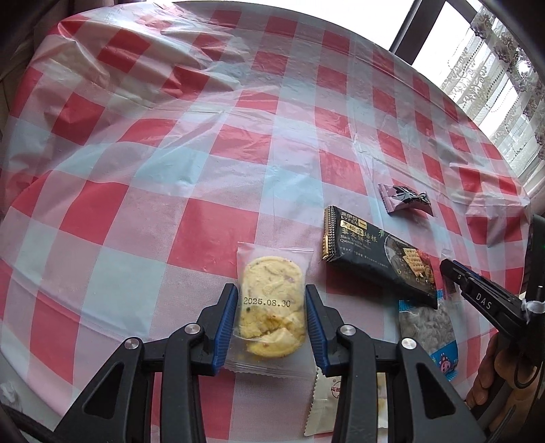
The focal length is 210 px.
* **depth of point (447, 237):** 22.2 centimetres
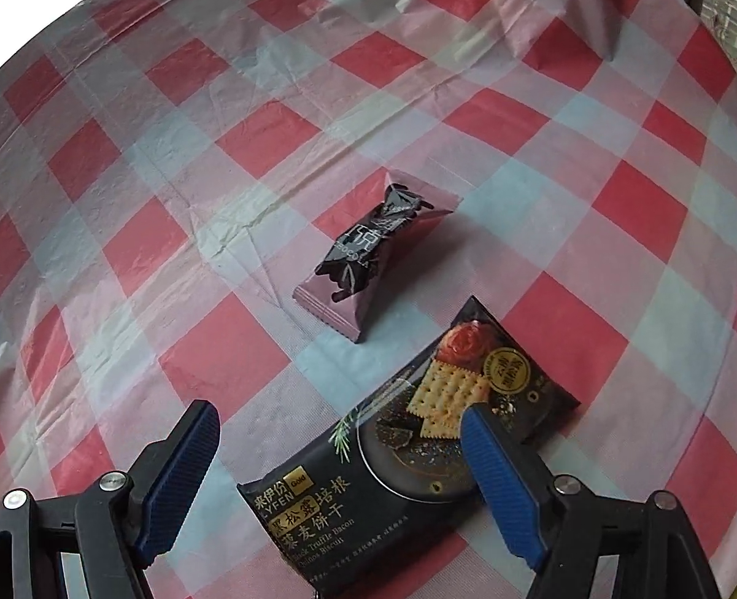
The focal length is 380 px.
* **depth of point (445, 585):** 11.3 centimetres
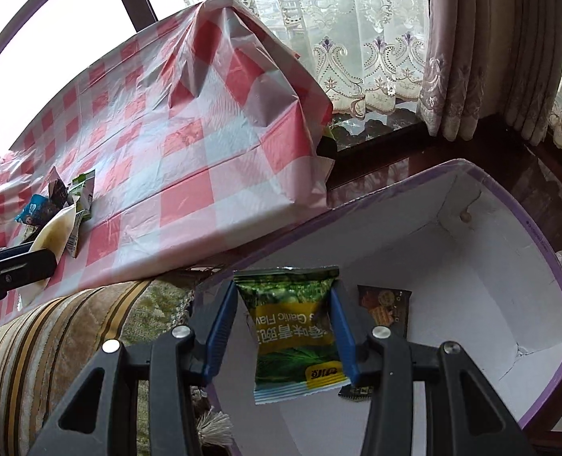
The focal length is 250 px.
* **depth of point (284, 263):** 22.6 centimetres
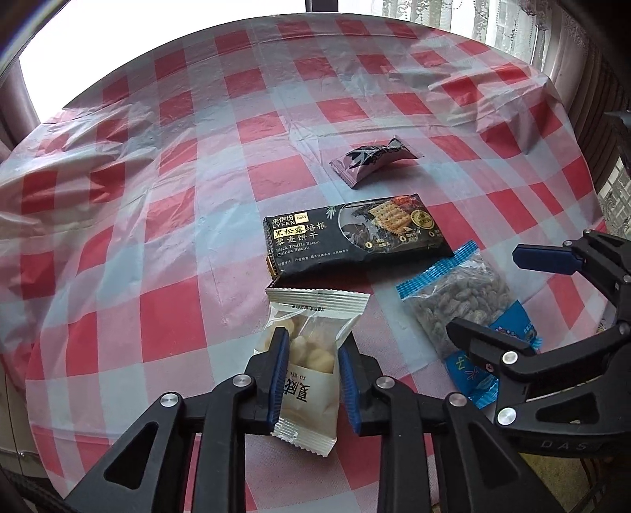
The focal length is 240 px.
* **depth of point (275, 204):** 19.5 centimetres
